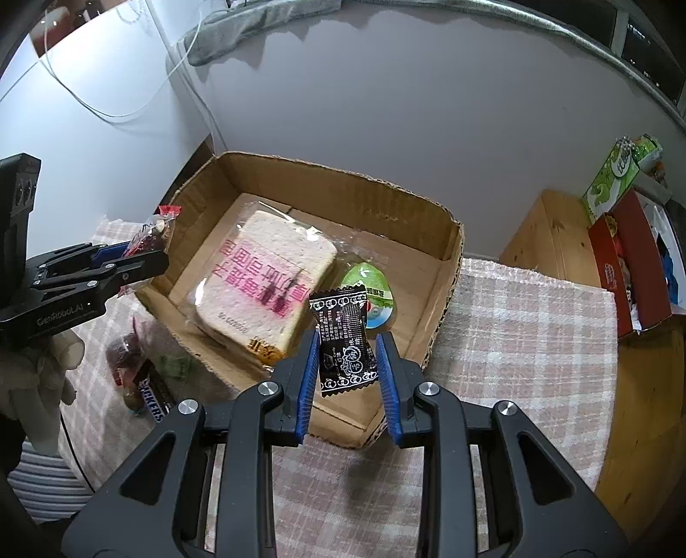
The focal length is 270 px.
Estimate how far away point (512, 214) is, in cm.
66.7
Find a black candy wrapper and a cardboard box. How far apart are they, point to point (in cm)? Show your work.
Black candy wrapper: at (346, 357), depth ≈ 11.5 cm
Cardboard box: at (418, 235), depth ≈ 21.1 cm
Offset in the image plane ≈ 9.1 cm
Depth offset = 21.1 - 11.5 = 9.6 cm
Straight-line distance = √(offset in the image plane² + depth offset²) = √(9.1² + 9.6²) = 13.2 cm
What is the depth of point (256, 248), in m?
0.191
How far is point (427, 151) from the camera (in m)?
0.570
